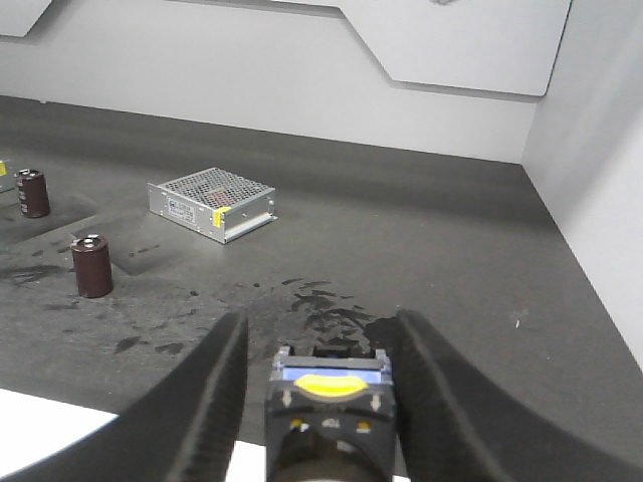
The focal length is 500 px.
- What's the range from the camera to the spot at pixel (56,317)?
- approx. 16.9 inches
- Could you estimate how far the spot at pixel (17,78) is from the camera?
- approx. 42.0 inches
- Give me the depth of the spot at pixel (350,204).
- approx. 27.7 inches
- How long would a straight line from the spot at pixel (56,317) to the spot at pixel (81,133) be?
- approx. 22.2 inches
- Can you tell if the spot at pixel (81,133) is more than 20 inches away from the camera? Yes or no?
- yes
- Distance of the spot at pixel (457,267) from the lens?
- approx. 22.2 inches
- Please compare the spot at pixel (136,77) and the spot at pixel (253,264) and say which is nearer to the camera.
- the spot at pixel (253,264)
